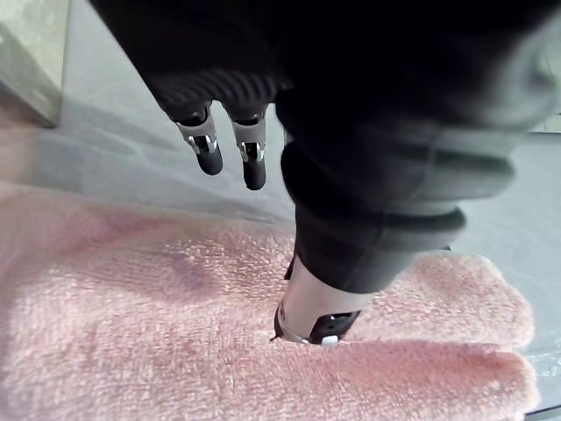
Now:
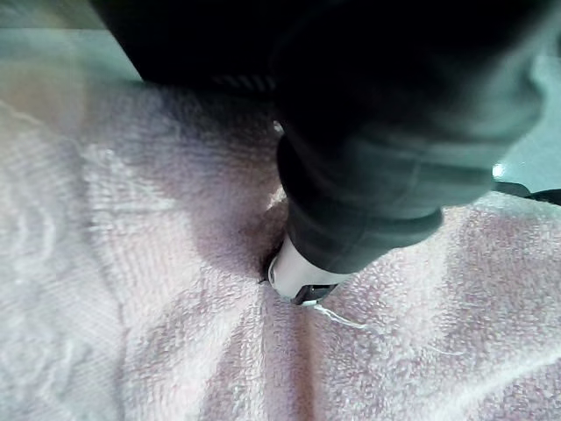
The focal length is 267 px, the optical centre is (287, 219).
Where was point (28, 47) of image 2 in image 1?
out of view
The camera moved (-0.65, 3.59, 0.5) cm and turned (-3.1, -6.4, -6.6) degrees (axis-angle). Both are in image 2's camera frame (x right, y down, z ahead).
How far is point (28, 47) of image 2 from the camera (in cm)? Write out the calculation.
Same point in image 1: out of view, so can't triangulate
Estimated depth ≈ 19.0 cm
